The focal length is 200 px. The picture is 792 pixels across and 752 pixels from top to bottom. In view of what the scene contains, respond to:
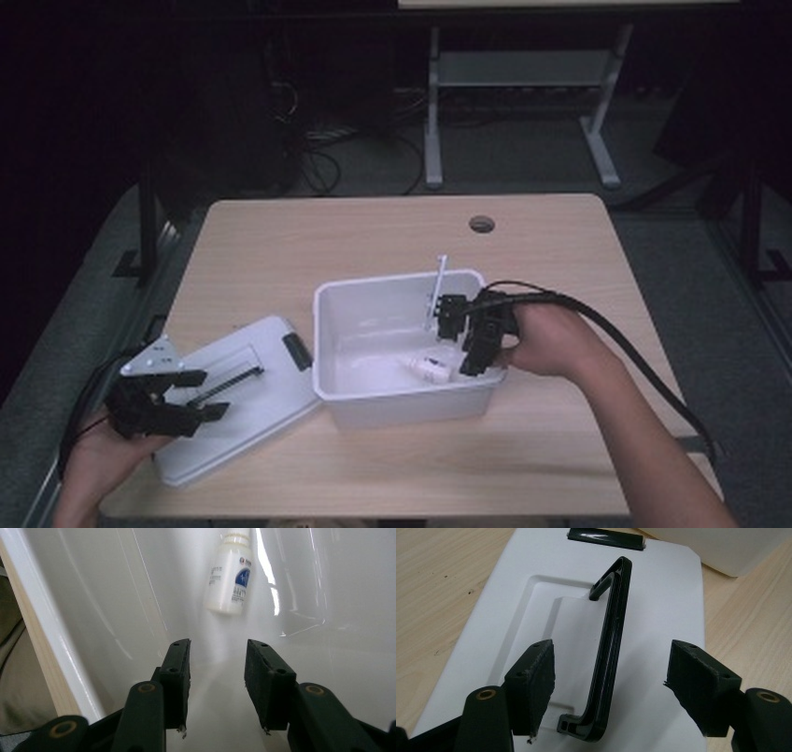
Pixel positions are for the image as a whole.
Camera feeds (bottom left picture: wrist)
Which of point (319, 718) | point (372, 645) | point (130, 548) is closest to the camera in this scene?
point (319, 718)

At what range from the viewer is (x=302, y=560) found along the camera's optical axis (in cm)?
18.9

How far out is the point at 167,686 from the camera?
0.245 ft

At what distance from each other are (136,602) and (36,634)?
10.2 cm

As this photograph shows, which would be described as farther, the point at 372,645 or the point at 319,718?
the point at 372,645

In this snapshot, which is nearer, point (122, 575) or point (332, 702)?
point (332, 702)

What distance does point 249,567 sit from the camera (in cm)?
18.8

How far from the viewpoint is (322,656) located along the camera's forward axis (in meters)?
0.208

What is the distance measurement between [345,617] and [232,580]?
11.9 centimetres

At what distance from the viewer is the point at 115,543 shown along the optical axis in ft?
0.595

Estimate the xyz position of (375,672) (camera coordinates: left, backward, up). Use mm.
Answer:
(-189, -213, -35)

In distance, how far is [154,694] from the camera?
6.7cm

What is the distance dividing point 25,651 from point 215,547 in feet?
1.016

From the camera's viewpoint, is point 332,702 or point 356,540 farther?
point 356,540

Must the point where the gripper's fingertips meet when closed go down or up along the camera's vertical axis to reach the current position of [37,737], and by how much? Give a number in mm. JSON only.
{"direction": "down", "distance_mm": 19}

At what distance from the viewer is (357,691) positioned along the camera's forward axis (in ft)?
0.710

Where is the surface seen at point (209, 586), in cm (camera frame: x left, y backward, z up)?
(-1.1, -19.0, 5.0)

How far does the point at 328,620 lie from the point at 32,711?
0.426m

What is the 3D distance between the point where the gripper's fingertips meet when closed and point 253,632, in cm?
10.0

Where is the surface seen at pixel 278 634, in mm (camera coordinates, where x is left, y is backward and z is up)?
(-80, -201, 6)

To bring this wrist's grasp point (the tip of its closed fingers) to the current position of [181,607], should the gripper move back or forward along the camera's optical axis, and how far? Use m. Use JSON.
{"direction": "forward", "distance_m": 0.080}

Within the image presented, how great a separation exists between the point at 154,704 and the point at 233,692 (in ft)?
0.535

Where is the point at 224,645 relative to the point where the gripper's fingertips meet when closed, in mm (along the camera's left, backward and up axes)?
(-18, -90, 1)

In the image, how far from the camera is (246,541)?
0.601 feet

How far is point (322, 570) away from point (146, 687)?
0.198 m

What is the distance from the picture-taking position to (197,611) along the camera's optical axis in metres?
0.194

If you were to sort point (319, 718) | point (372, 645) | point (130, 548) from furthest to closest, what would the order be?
point (372, 645)
point (130, 548)
point (319, 718)
